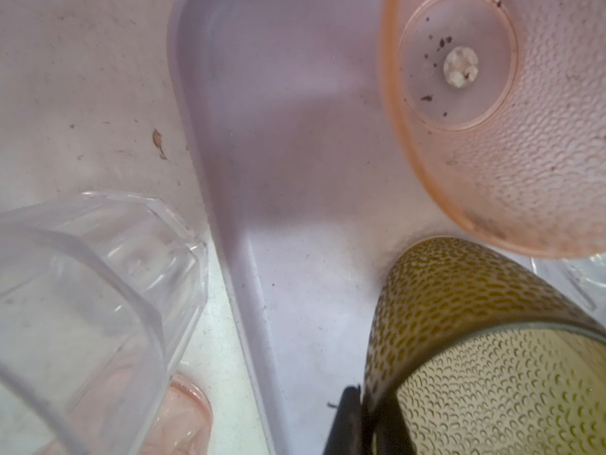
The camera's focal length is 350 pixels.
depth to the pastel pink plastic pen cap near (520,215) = Pastel pink plastic pen cap not found.
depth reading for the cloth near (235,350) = No cloth in view.
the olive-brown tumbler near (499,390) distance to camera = 0.112 m.
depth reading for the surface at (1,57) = 0.141 m.
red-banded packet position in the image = No red-banded packet visible.
